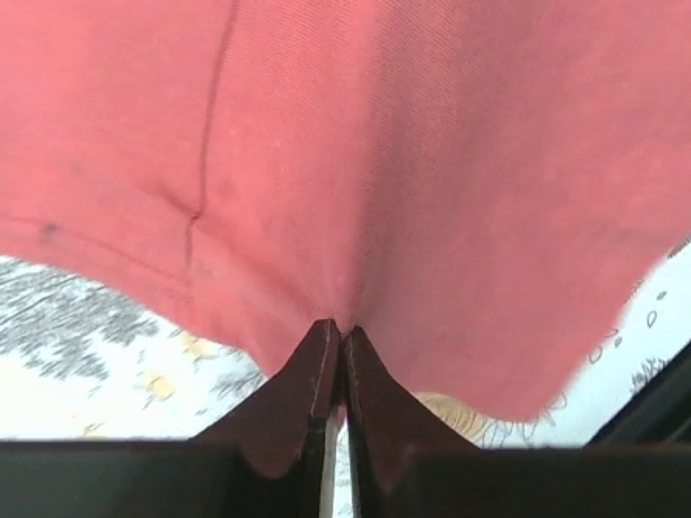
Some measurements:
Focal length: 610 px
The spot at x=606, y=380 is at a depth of 8.2 in.
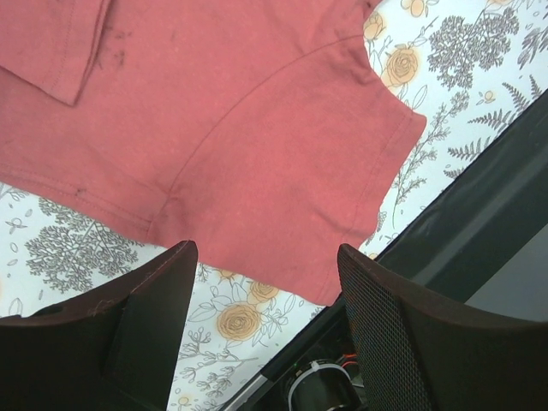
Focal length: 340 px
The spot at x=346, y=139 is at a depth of 10.7 in.
